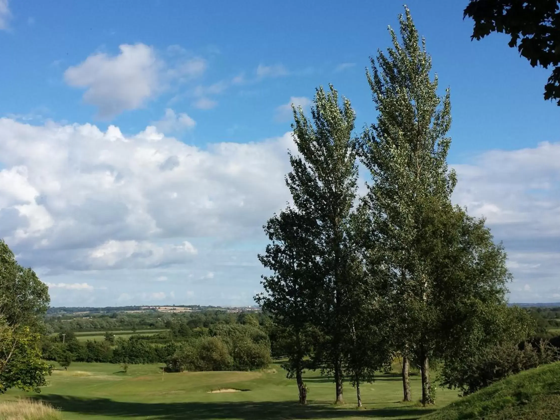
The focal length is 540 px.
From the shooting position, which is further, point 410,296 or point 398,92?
point 398,92

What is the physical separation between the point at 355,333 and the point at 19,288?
3817 cm

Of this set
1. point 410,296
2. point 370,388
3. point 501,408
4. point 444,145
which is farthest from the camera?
point 370,388

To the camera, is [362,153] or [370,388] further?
[370,388]

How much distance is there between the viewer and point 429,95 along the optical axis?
30376 millimetres

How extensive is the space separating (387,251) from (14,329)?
33025 millimetres

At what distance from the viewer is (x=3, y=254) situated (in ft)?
172

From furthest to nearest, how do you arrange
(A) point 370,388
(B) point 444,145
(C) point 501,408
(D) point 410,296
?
(A) point 370,388 → (B) point 444,145 → (D) point 410,296 → (C) point 501,408

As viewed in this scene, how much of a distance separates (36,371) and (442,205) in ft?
87.0

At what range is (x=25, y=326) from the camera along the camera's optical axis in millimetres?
35850

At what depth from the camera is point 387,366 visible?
1130 inches

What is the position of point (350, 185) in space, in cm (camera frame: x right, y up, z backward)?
(405, 138, -3057)

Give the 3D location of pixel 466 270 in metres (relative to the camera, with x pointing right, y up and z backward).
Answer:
(8.72, -2.83, -25.18)

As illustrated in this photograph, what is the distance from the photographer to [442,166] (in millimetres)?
30106

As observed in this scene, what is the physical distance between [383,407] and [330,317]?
5491 mm

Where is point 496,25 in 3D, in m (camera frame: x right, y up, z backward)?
(2.77, 2.36, -6.88)

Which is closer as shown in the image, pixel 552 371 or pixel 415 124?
pixel 552 371

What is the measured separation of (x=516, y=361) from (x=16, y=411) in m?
20.3

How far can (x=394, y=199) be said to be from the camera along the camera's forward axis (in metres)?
27.3

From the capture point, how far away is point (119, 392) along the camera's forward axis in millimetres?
51660

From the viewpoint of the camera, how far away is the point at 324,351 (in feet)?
99.8

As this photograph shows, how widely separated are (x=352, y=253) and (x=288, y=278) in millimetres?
4173

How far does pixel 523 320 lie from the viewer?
127 ft
